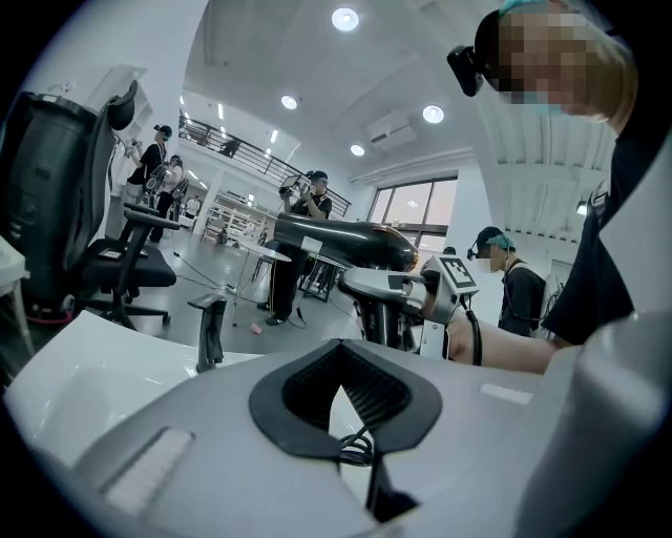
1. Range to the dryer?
I'd say 0.22 metres.
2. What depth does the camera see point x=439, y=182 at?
It's 3.87 metres away.
